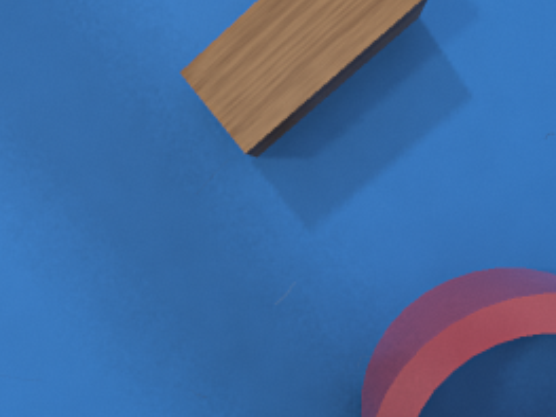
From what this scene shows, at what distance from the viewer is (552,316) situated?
14.8 centimetres

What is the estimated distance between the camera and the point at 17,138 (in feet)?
0.692

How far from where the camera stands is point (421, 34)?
19.7 cm

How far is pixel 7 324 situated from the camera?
21.4 cm

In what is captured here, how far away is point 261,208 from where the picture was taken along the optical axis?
0.204m

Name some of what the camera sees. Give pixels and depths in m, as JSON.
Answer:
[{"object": "block", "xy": [309, 32], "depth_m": 0.175}]

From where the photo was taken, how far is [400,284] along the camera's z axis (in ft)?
0.655
